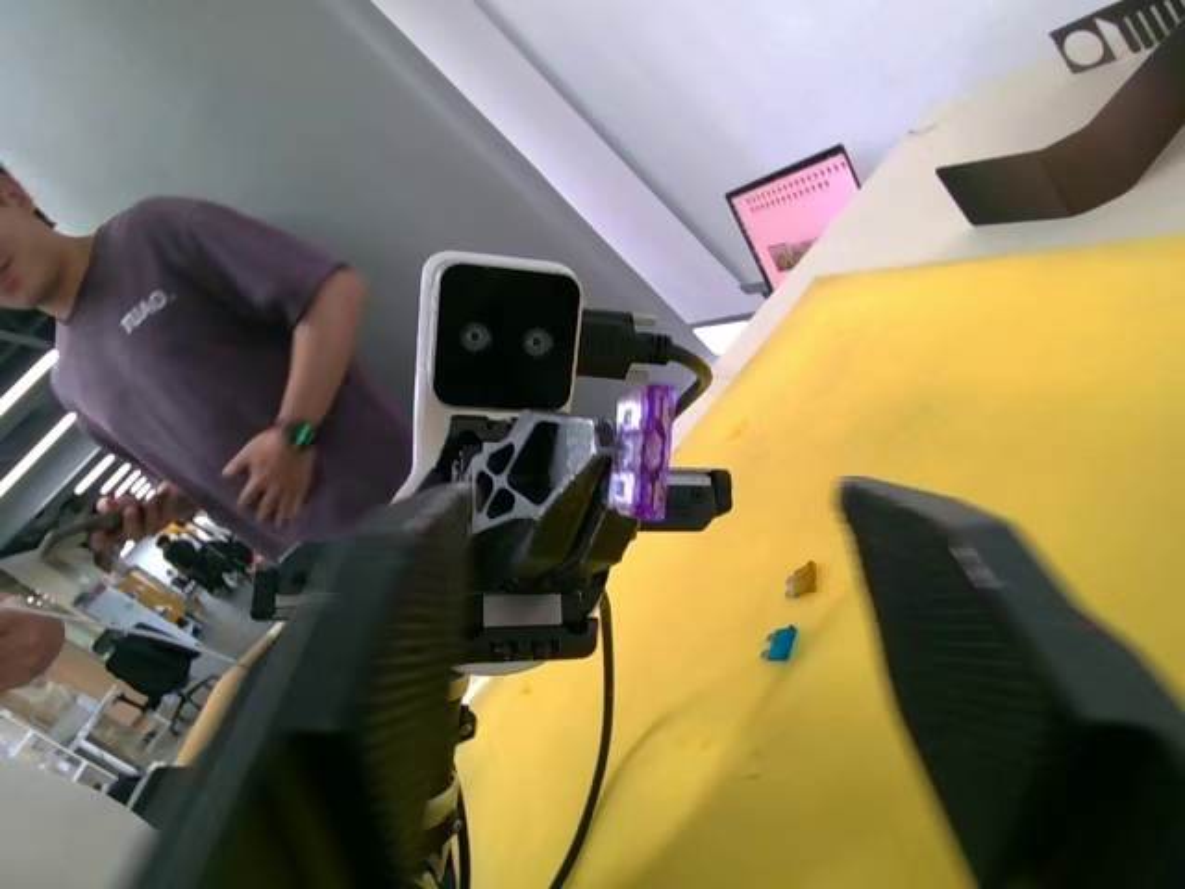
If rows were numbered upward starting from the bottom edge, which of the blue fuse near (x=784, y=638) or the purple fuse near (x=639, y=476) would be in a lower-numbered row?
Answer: the blue fuse
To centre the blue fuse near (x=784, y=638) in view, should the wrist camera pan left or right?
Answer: right
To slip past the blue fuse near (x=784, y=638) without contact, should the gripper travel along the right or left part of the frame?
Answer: left
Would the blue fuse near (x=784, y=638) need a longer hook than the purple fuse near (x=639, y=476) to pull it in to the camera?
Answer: yes
